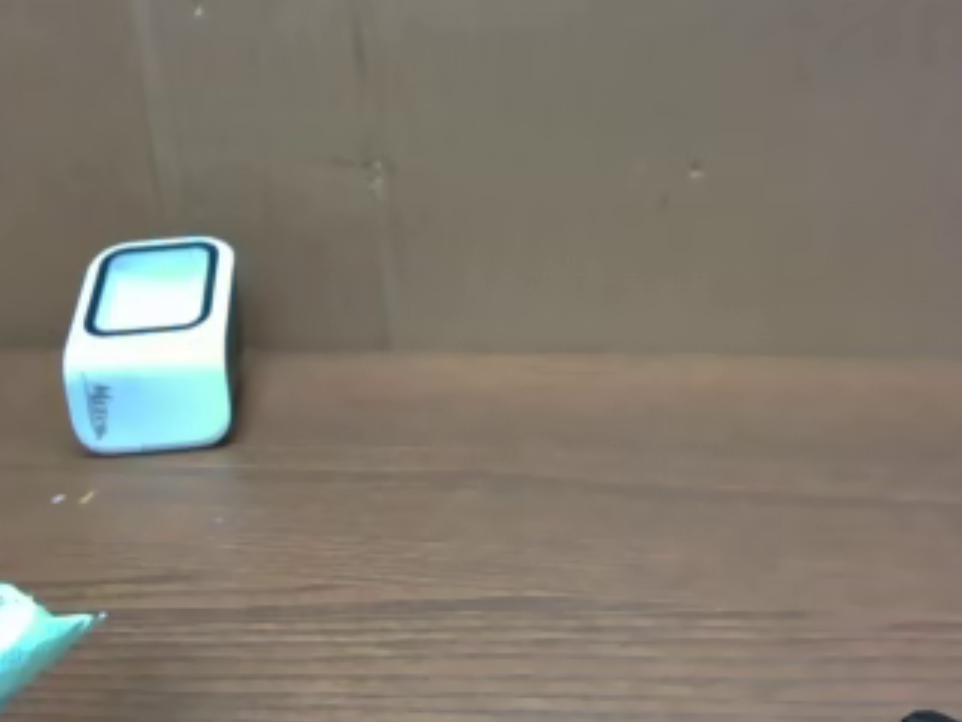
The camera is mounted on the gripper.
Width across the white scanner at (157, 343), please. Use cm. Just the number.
9.5
